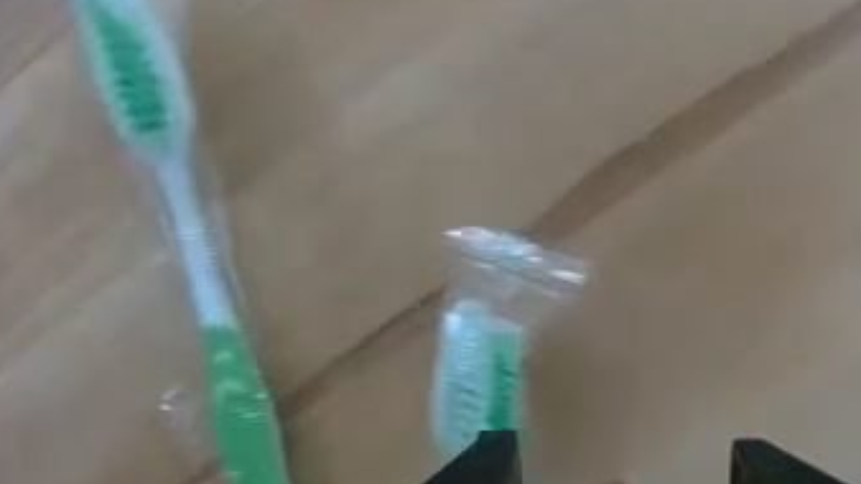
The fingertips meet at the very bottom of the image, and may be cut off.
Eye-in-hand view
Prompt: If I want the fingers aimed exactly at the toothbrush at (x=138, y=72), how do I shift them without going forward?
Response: Go 8.4 cm left and 4.8 cm up.

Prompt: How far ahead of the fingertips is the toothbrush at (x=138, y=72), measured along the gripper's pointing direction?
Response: Around 5.7 cm forward.

